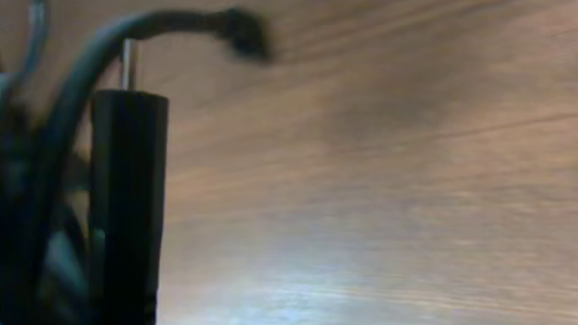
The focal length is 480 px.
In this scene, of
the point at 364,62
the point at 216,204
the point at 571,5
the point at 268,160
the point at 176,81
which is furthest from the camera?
the point at 176,81

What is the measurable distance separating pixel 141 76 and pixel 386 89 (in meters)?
0.307

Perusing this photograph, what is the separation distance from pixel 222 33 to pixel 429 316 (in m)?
0.288

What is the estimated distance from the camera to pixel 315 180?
357mm

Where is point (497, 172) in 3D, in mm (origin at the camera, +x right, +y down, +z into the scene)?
(117, 5, 258)

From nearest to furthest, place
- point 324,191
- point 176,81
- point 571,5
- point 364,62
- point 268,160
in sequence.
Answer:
1. point 571,5
2. point 364,62
3. point 324,191
4. point 268,160
5. point 176,81

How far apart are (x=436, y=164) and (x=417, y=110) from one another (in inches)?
1.43

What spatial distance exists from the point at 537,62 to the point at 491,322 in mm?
148

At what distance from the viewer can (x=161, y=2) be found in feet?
1.620

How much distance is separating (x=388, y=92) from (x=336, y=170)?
2.69 inches

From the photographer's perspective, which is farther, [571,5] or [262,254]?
[262,254]

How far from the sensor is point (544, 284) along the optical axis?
0.786 feet

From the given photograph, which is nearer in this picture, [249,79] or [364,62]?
[364,62]

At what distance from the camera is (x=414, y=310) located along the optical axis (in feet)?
0.978

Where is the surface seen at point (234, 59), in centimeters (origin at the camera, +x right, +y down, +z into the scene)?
(-4.4, -8.5, 41.8)

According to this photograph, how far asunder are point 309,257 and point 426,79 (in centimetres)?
16.0

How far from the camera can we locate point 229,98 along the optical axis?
42.5 centimetres

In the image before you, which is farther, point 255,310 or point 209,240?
point 209,240

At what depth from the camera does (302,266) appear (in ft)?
1.210

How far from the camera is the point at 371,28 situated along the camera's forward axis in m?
0.317

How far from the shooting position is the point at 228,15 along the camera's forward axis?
42.2 centimetres

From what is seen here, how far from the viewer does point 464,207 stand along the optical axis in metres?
0.272

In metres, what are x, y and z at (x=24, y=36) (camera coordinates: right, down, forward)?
(-0.372, -0.178, 0.748)
